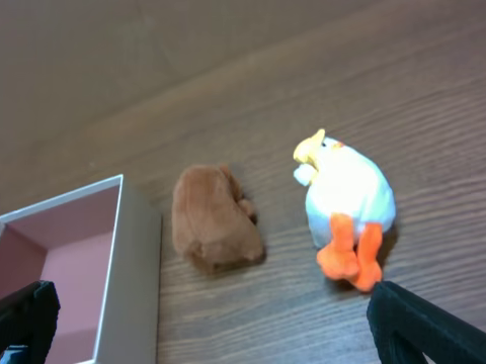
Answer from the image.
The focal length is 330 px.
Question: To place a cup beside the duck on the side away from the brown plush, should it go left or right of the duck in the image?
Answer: Right.

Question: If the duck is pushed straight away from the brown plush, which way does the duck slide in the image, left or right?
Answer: Right.

